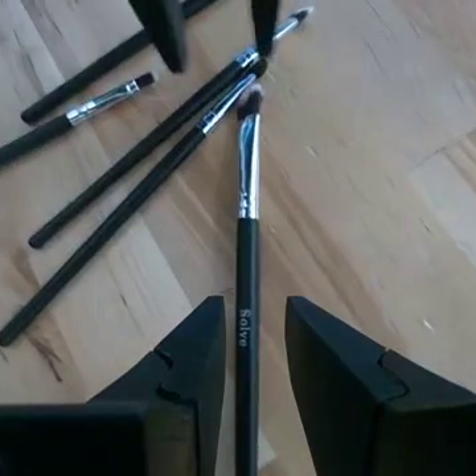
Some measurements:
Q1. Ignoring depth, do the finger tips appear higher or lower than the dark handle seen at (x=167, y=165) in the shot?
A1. lower

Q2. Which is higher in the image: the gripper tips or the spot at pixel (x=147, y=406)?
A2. the gripper tips

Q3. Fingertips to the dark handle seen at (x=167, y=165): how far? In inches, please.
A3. 2.9 in

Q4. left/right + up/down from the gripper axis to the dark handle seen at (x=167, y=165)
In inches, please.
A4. left by 1.2 in, then up by 1.0 in

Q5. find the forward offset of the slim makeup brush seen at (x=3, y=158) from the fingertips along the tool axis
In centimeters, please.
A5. 7.3 cm

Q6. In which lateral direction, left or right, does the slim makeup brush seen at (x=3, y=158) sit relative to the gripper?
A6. left

